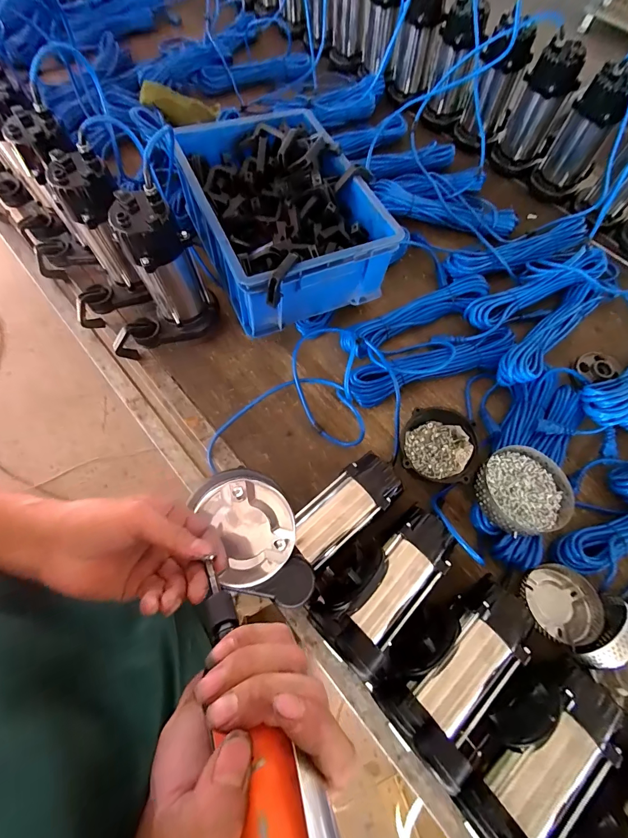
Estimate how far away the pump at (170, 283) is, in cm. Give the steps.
Opposite edges: (131, 191), (138, 359)
Physical span ≈ 28.9 cm
Span in pixels = √((138 - 131)² + (359 - 191)²) = 168 px
Focal length ≈ 350 px
Depth = focal length × physical span / span in pixels = 350 × 28.9 / 168 = 60.2 cm
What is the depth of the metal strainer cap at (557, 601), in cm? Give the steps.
Opposite edges: (562, 566), (563, 644)
Physical span ≈ 11.9 cm
Span in pixels = √((563 - 562)² + (644 - 566)²) = 78 px
Depth = focal length × physical span / span in pixels = 350 × 11.9 / 78 = 53.4 cm
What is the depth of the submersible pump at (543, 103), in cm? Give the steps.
Opposite edges: (575, 40), (499, 173)
Physical span ≈ 35.6 cm
Span in pixels = √((575 - 499)² + (173 - 40)²) = 153 px
Depth = focal length × physical span / span in pixels = 350 × 35.6 / 153 = 81.4 cm
